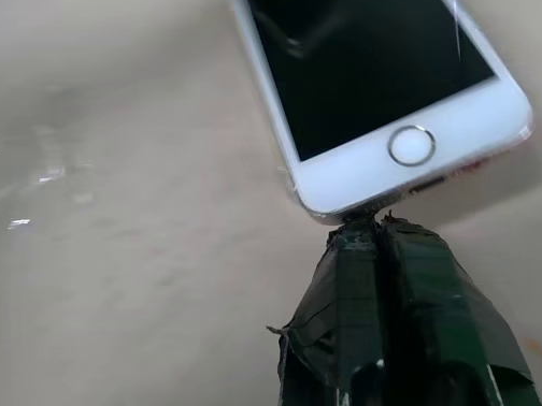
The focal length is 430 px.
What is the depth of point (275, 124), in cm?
11.4
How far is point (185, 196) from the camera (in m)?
0.12
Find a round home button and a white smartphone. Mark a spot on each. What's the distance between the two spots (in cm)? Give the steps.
Round home button: pixel (410, 145), depth ≈ 10.4 cm
White smartphone: pixel (408, 118), depth ≈ 10.6 cm
Difference in the image plane ≈ 0.7 cm
Depth difference = 10.6 − 10.4 = 0.2 cm
Total distance = √(difference in the image plane² + depth difference²) = √(0.7² + 0.2²) = 0.7 cm
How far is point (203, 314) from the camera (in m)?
0.11
